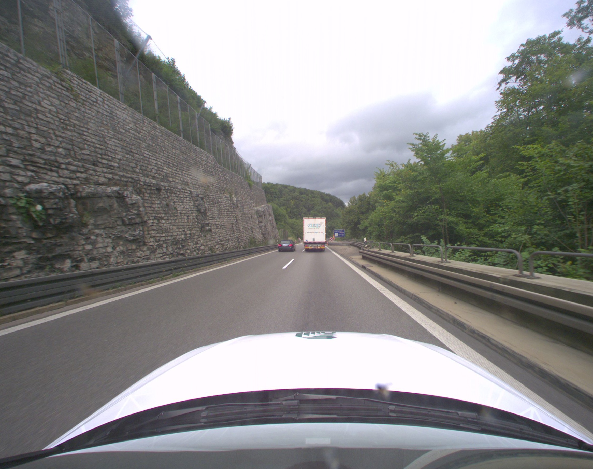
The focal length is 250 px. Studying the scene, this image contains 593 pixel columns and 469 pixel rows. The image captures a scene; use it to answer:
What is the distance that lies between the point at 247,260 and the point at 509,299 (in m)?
16.5

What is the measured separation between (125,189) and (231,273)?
17.2 ft

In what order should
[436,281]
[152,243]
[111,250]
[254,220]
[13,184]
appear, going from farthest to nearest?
[254,220] → [152,243] → [111,250] → [13,184] → [436,281]

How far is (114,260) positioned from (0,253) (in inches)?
116

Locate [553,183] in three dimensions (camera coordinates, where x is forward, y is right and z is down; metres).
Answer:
(8.07, 9.01, -1.76)

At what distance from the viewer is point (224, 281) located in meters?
9.17

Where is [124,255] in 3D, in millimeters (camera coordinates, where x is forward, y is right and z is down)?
(9284, -6139, 742)

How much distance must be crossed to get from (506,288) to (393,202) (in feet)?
57.5

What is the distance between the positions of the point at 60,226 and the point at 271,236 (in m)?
35.1

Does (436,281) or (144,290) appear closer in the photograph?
(436,281)

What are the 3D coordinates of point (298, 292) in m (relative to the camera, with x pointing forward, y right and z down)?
(7.06, 0.07, 1.64)

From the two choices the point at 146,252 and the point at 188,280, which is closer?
the point at 188,280

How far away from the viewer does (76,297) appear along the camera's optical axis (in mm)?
6756

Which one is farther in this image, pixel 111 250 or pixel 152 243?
pixel 152 243

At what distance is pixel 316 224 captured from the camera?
88.6 feet

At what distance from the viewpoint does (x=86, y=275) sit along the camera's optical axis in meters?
7.17

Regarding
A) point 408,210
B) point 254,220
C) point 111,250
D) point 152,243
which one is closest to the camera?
point 111,250

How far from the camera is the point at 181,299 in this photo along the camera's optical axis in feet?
21.6

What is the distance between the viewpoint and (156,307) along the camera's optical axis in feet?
19.1

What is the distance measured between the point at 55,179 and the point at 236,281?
5.88 m

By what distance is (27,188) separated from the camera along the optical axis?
21.9ft

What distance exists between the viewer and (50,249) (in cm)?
697

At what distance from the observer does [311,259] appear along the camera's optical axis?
17745mm
